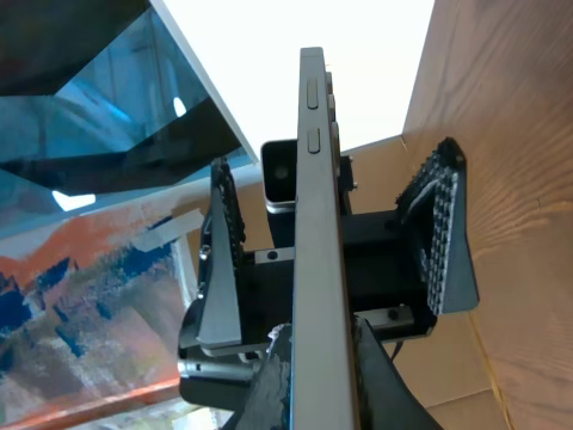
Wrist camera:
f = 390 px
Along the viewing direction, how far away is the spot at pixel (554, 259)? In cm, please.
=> 42.7 cm
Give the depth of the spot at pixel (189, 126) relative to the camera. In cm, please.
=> 79.7 cm
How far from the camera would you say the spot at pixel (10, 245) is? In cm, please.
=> 102.5 cm
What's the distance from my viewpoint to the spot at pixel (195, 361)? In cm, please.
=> 26.2 cm
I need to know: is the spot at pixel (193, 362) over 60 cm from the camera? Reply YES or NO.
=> NO
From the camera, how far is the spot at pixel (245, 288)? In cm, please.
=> 20.8 cm
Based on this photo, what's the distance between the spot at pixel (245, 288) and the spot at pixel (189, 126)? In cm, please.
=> 65.1 cm
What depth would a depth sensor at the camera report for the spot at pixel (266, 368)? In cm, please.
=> 7.1 cm
